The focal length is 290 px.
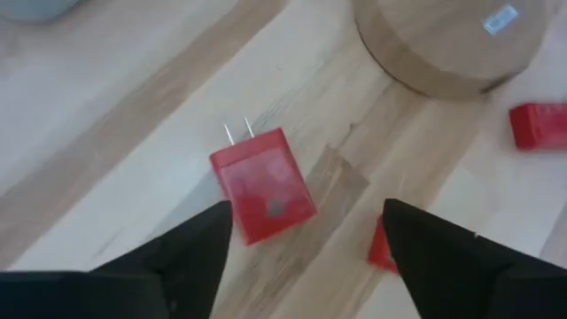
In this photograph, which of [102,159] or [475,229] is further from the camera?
[475,229]

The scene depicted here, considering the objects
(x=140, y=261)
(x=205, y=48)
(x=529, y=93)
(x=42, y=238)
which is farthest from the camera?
(x=529, y=93)

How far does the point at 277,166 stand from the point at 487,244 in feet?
0.372

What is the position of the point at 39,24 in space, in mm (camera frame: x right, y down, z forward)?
(-165, -92, 190)

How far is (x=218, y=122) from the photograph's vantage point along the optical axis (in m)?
0.196

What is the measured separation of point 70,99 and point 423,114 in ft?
0.817

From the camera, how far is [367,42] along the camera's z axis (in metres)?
0.221

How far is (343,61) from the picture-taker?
220 mm

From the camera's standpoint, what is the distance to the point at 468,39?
200mm

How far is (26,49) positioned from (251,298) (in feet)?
0.711

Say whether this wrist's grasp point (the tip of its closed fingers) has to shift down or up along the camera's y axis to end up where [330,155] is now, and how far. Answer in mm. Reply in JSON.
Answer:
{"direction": "up", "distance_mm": 24}

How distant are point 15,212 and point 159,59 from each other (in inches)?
4.98

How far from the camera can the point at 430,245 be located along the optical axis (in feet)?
0.256

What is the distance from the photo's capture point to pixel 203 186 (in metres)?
0.186

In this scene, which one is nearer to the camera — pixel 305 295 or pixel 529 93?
pixel 305 295

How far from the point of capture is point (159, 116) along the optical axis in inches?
7.50

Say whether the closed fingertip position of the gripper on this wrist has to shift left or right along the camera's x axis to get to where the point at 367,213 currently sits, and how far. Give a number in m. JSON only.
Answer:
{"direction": "right", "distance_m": 0.047}

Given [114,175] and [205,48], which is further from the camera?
[205,48]

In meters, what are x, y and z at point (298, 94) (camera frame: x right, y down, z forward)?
(0.009, -0.049, 0.208)

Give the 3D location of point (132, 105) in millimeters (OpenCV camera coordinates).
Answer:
(-101, -37, 189)

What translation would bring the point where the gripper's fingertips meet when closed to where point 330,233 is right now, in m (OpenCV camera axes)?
(0.021, 0.029, 0.083)

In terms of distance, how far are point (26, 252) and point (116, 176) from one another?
63 millimetres

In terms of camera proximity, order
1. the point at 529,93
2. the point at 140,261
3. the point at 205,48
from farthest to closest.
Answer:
the point at 529,93 → the point at 205,48 → the point at 140,261

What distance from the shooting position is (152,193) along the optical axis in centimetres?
18.0

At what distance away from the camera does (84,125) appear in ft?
0.596

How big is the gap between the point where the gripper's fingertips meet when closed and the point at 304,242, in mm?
86

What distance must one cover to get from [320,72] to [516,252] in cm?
17.6
